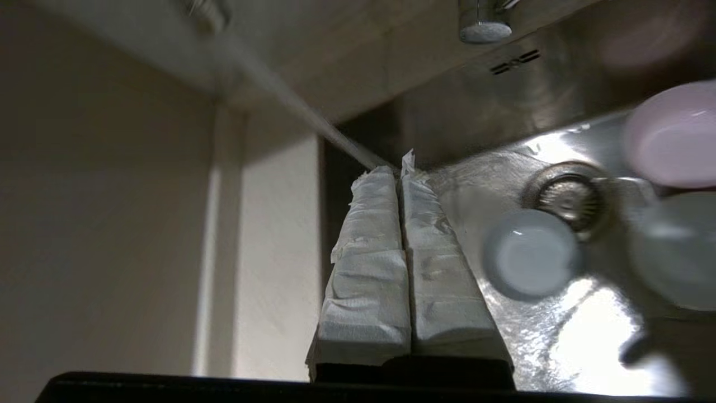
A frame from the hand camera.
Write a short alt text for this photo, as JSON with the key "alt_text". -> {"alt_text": "Wrist-camera view of a gripper with white-wrapped fingers above a metal sink holding a few pale dishes"}
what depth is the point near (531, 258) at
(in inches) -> The camera is 19.2 in from the point near (531, 258).
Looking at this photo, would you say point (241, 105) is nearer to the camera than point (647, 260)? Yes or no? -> no
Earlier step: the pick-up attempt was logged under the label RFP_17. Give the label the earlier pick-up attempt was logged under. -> RFP_17
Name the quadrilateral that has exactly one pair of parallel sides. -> A trapezoid (trapezium in British English)
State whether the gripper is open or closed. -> Closed, or nearly so
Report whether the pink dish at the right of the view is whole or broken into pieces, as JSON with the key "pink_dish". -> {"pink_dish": "whole"}
